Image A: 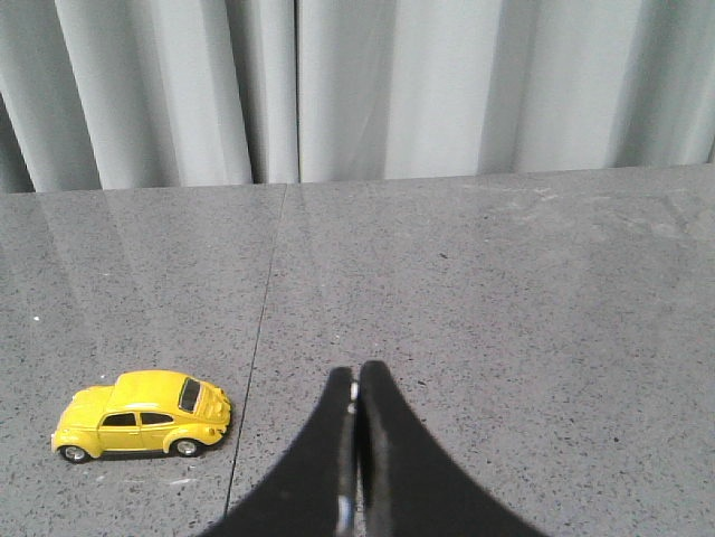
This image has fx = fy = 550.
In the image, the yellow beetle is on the left.
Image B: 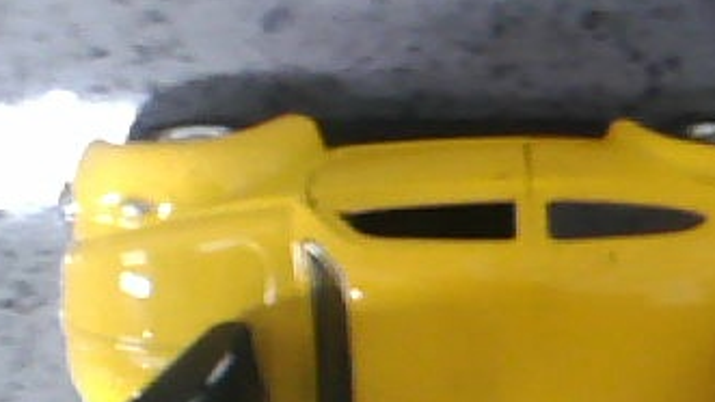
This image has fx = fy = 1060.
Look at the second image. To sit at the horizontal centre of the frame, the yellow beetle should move left.
